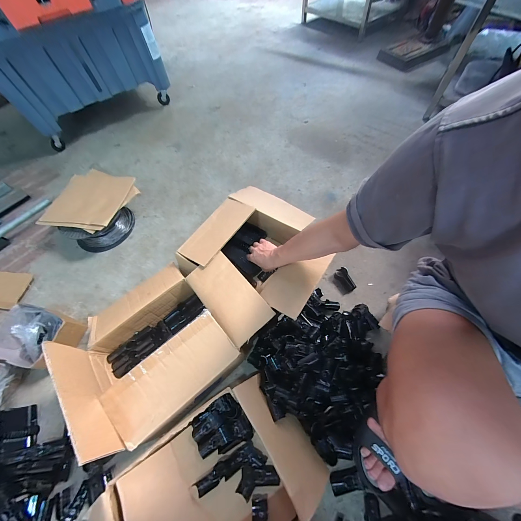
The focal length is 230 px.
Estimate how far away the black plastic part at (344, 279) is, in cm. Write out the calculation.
Edge pixels: (336, 269), (349, 293)
Physical span ≈ 9.2 cm
Apparent span = √((349 - 336)² + (293 - 269)²) = 27 px
Distance from the camera = focal length × physical span / apparent span = 230 × 9.2 / 27 = 78.4 cm
